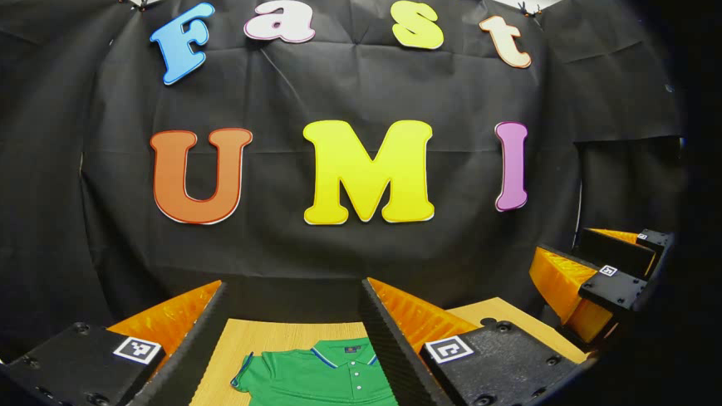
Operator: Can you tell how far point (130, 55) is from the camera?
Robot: About 47.6 centimeters
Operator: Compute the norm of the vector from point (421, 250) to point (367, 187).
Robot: About 25.2 centimeters
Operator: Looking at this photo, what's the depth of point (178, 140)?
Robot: About 57.5 centimeters
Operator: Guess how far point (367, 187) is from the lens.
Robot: About 67.6 centimeters
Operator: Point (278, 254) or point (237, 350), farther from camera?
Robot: Point (278, 254)
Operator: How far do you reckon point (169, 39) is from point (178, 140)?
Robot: About 42.6 centimeters
